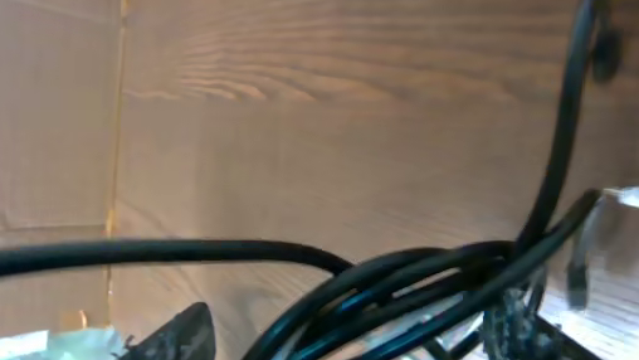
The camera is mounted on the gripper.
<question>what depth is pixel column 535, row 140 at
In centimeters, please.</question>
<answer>21.0 centimeters.</answer>
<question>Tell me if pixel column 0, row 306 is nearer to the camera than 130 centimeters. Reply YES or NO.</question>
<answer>YES.</answer>
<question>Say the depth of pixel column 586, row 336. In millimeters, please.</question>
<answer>188 millimeters.</answer>
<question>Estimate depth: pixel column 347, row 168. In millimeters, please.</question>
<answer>318 millimeters.</answer>
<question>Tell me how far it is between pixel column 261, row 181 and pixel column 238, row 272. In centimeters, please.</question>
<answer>10.8 centimeters.</answer>
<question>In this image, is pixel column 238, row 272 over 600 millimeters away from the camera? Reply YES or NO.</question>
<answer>NO.</answer>
